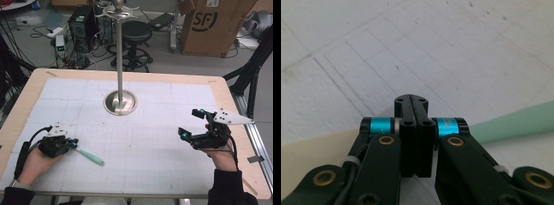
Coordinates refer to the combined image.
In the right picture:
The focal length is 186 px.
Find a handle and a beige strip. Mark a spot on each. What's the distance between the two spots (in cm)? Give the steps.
Handle: pixel (526, 122), depth ≈ 11.5 cm
Beige strip: pixel (313, 149), depth ≈ 10.6 cm
Gap in the image plane ≈ 12.9 cm
Depth gap = 11.5 - 10.6 = 0.9 cm
Straight-line distance = √(gap in the image plane² + depth gap²) = √(12.9² + 0.9²) = 12.9 cm
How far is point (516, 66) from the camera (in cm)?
13.5
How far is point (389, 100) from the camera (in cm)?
12.1
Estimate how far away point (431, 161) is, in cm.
8.0
